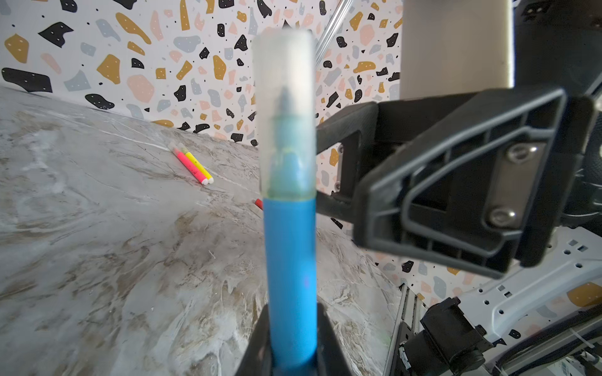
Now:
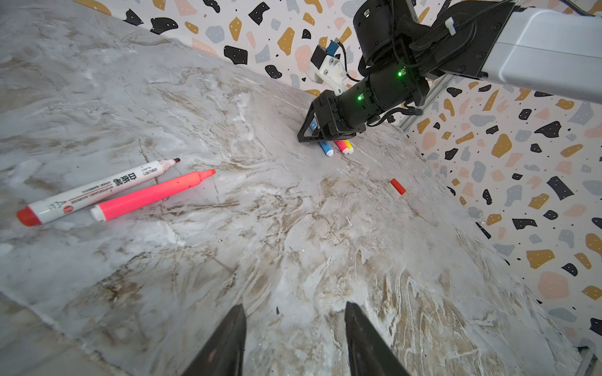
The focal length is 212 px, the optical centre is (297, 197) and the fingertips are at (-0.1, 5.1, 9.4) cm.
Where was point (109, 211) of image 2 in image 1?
out of view
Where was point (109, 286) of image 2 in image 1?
out of view
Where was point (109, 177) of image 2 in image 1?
out of view
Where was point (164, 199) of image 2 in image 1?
out of view
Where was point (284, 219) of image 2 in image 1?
[120, 281]
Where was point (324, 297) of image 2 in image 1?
[183, 351]
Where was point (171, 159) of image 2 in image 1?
out of view
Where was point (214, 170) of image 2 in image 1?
out of view
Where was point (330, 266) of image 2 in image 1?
[189, 313]
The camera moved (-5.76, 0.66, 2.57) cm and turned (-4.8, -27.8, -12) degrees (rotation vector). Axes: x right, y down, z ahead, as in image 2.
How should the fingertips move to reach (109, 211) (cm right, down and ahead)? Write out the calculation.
Match in image 1: out of view, so can't triangulate
Depth by eye ≈ 18.7 cm
Right of the camera = (x − centre x) × depth / focal length = (109 − 297) × 18.7 / 212 = -16.6 cm
Down from the camera = (y − centre y) × depth / focal length = (211 − 197) × 18.7 / 212 = 1.2 cm
From the fingertips = (right, down, depth) − fingertips = (-16.6, 1.2, 18.7) − (-0.1, 5.1, 9.4) = (-16.5, -3.9, 9.3) cm
Would closing now pinch that exact spot? no
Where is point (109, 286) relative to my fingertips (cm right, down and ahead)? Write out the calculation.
Match in image 1: out of view, so can't triangulate
Depth by eye ≈ 16.7 cm
Right of the camera ≈ -14.9 cm
Down from the camera ≈ 6.5 cm
From the fingertips = (right, down, depth) − fingertips = (-14.9, 6.5, 16.7) − (-0.1, 5.1, 9.4) = (-14.8, 1.4, 7.3) cm
Would closing now pinch that exact spot? no
